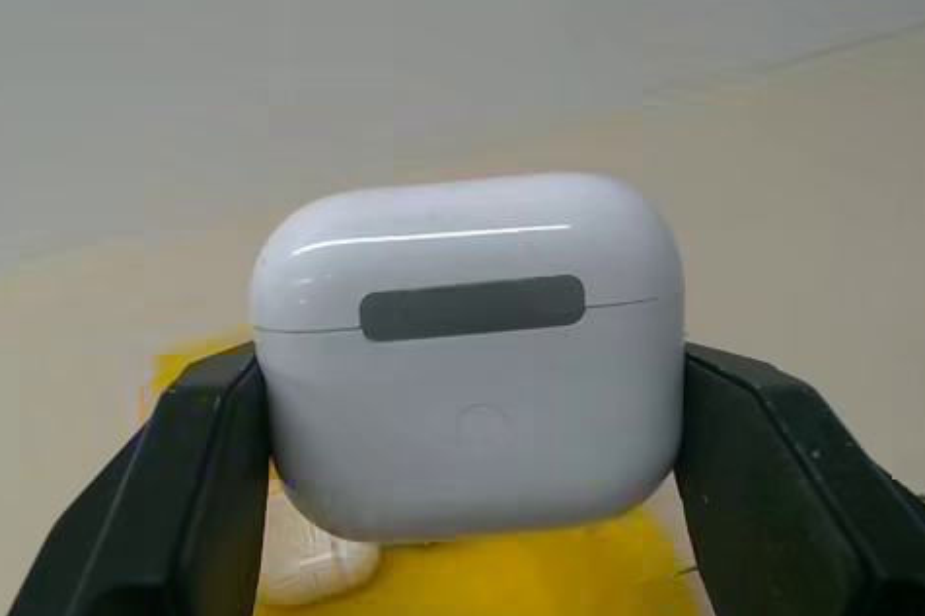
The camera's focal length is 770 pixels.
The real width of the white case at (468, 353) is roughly 4.8 cm.
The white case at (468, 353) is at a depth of 8.5 cm.
